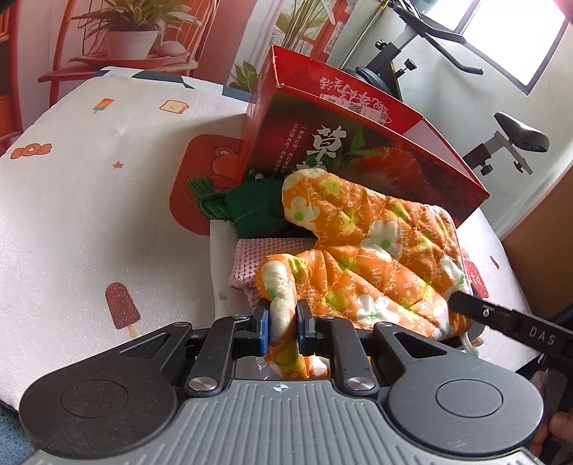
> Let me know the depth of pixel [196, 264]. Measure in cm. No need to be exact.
21
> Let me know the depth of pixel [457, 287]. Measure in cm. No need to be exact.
19
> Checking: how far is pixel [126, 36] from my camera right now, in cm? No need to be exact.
43
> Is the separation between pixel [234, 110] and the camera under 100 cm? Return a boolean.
true
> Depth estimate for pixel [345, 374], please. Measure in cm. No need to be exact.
6
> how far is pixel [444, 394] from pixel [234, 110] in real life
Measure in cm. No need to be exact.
46
